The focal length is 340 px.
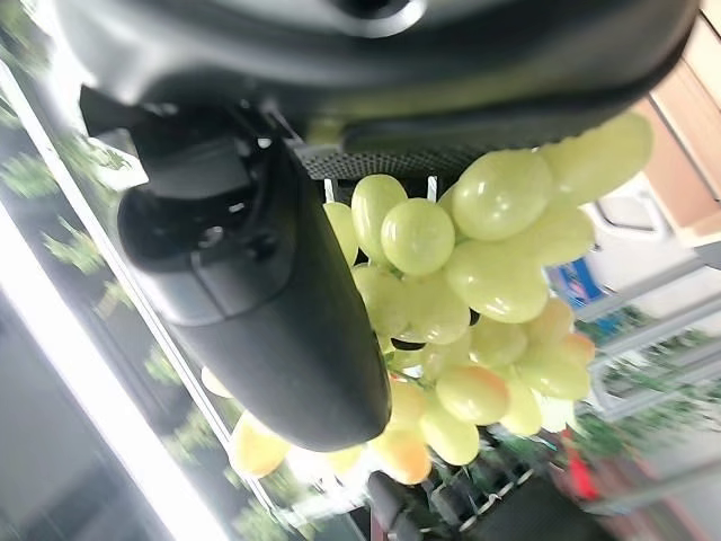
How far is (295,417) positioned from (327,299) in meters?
0.034

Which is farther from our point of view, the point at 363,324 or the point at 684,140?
the point at 684,140

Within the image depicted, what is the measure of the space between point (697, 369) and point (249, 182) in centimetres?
124.7

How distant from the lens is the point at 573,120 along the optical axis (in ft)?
0.184

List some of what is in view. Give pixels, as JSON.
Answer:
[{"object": "grapes", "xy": [474, 260]}]

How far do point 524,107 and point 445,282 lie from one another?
0.057 metres

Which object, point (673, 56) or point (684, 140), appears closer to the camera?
point (673, 56)

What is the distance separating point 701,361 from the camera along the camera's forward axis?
0.878m

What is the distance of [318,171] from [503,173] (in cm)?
6.3

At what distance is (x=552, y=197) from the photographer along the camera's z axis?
9.1 cm

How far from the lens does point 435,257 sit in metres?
0.098

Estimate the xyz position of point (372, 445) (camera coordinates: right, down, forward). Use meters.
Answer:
(0.006, 0.064, 0.132)

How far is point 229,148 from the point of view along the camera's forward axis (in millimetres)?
55

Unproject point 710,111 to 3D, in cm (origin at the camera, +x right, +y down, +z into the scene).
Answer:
(43.5, -21.0, 40.7)

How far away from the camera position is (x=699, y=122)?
0.419 m

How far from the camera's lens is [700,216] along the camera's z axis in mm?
440

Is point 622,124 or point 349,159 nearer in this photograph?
point 622,124

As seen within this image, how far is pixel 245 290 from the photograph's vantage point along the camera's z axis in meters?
0.059
